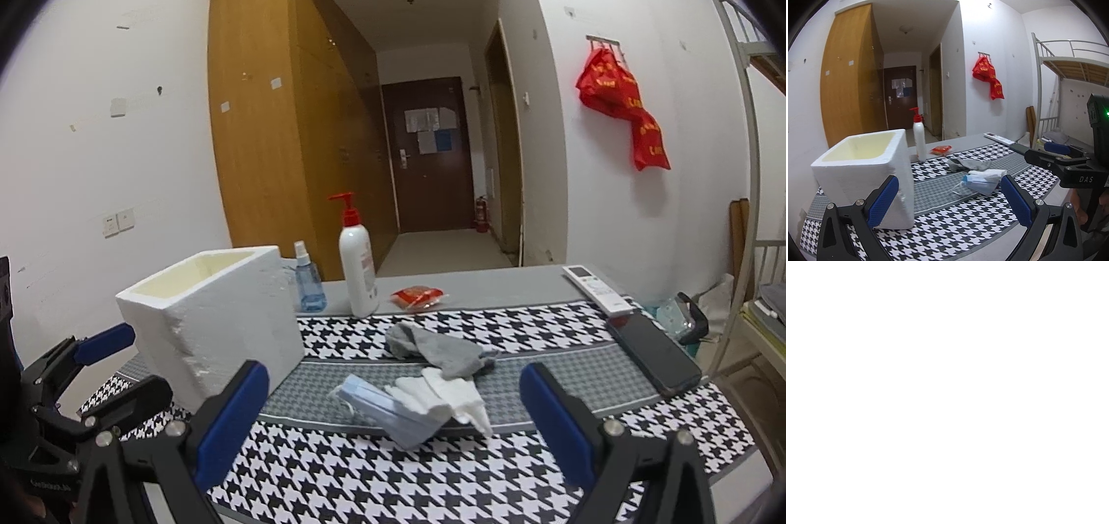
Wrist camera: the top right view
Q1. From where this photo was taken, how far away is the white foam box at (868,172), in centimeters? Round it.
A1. The camera is 14 centimeters from the white foam box at (868,172).

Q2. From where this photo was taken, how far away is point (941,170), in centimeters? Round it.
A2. The camera is 40 centimeters from point (941,170).

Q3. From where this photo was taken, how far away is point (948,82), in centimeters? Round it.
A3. The camera is 183 centimeters from point (948,82).

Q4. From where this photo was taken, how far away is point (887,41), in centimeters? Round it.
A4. The camera is 206 centimeters from point (887,41).

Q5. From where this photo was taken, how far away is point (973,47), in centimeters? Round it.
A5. The camera is 126 centimeters from point (973,47).

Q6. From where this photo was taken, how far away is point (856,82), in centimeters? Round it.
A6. The camera is 97 centimeters from point (856,82).

